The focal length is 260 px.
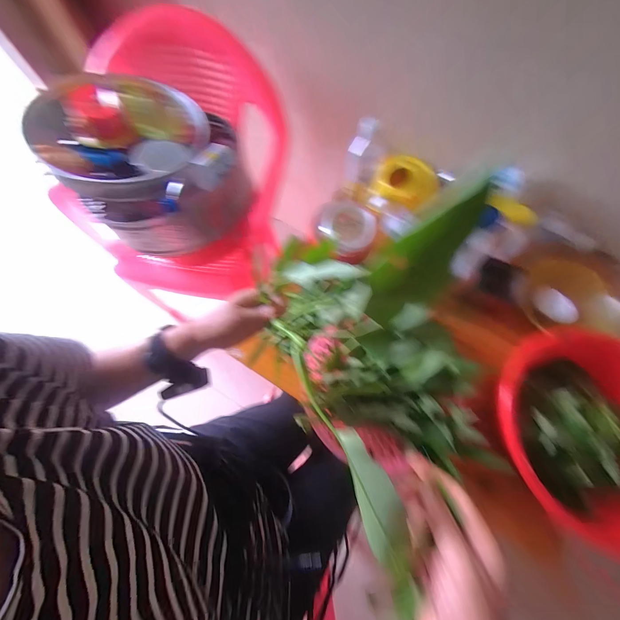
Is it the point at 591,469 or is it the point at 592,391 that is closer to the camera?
the point at 591,469

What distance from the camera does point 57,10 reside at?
72.3 cm

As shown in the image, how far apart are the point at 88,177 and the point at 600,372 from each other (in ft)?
3.160

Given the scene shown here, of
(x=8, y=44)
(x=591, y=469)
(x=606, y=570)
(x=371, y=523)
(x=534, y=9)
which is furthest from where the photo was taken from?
(x=606, y=570)

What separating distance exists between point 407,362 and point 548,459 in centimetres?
25.5

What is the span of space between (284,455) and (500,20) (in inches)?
34.18

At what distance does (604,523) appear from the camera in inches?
14.20

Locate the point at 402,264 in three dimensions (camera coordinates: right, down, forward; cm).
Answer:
(6.0, -2.9, 16.9)

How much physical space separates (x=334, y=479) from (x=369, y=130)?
0.659 m

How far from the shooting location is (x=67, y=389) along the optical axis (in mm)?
266

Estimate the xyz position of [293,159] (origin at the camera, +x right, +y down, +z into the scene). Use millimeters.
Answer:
(-60, -544, 943)

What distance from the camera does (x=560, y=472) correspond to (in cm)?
39.4

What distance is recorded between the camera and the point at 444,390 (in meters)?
0.420

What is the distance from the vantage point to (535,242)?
543mm

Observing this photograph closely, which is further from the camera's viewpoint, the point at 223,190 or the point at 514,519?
the point at 223,190

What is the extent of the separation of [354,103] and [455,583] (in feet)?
3.440

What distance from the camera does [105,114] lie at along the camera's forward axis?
0.534 meters

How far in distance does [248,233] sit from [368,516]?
24.11 inches

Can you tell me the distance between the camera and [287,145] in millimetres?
889

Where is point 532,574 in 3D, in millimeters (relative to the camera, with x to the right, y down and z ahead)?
(1092, 1298, 1276)

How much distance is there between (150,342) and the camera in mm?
365

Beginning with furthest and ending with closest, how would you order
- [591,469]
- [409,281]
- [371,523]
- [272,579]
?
[591,469] > [272,579] > [371,523] > [409,281]
